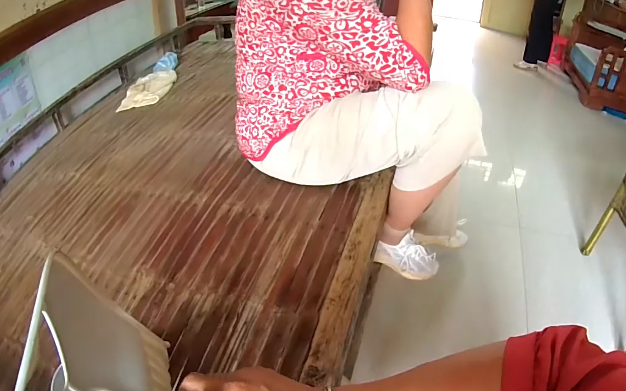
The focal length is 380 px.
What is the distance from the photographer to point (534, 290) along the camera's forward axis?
1.136m

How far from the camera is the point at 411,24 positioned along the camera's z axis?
545 mm

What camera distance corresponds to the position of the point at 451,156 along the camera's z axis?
62.1 cm

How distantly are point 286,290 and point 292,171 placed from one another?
25.3 centimetres

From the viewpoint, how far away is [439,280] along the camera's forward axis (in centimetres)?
116.5

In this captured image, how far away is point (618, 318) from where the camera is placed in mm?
986

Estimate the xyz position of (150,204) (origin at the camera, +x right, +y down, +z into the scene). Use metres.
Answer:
(-0.375, 0.012, 0.800)

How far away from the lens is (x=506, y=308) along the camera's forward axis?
3.548 ft

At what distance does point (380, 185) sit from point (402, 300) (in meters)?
0.491

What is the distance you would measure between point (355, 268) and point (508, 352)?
368 mm

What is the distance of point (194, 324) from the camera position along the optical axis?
549 mm

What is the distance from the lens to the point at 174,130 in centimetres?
107.7

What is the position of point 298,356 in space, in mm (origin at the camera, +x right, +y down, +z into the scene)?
(-28, 221, 492)

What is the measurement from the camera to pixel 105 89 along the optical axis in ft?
4.822

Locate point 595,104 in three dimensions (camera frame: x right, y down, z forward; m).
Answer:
(2.371, -0.884, 2.504)
